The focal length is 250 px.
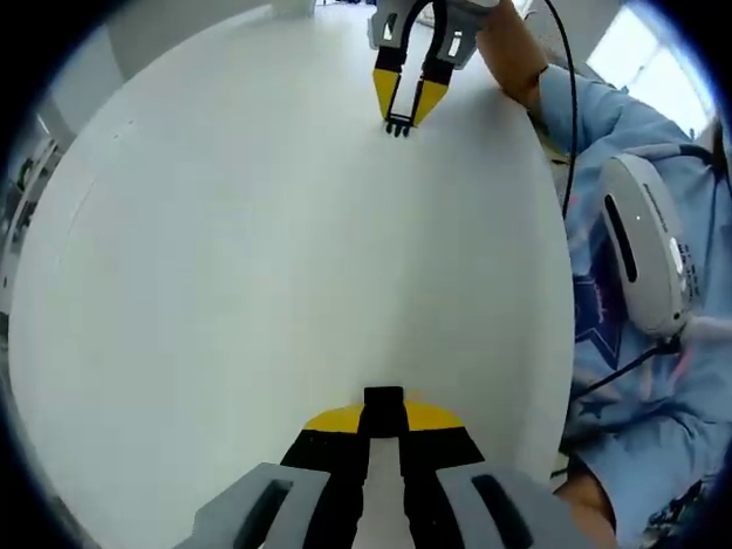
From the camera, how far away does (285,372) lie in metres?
0.121

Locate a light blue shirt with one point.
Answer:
(645,382)

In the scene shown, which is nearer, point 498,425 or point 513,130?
point 498,425

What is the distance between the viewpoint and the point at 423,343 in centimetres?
13.3

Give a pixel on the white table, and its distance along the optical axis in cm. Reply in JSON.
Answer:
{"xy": [259, 253], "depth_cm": 14.3}

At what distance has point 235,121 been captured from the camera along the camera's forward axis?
0.186 metres

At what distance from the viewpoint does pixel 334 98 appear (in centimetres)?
20.4

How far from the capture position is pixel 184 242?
5.54 inches

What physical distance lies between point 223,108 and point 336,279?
9.63 inches

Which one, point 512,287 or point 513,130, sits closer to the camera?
point 512,287

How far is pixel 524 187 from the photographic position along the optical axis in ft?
0.607

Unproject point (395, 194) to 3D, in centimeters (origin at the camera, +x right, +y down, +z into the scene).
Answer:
(2.0, -5.5, 16.5)

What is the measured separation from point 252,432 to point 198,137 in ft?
0.849

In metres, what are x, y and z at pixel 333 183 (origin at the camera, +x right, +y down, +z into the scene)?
(-0.023, -0.064, 0.164)

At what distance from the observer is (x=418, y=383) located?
4.91 inches

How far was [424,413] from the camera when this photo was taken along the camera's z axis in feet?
0.286

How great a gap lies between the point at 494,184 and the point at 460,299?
0.112m

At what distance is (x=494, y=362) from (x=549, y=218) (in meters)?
0.146

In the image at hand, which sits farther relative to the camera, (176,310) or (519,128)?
(519,128)

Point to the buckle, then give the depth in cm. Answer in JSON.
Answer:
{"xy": [383, 402], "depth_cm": 11.5}
